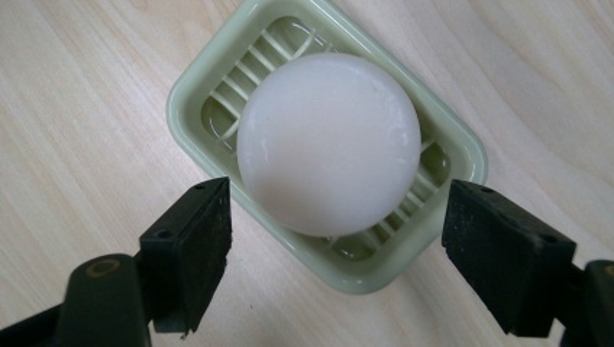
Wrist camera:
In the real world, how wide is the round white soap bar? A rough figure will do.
About 6 centimetres
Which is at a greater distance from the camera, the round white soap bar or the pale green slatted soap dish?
The pale green slatted soap dish
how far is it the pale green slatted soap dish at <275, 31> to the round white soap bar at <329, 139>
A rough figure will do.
About 6 centimetres
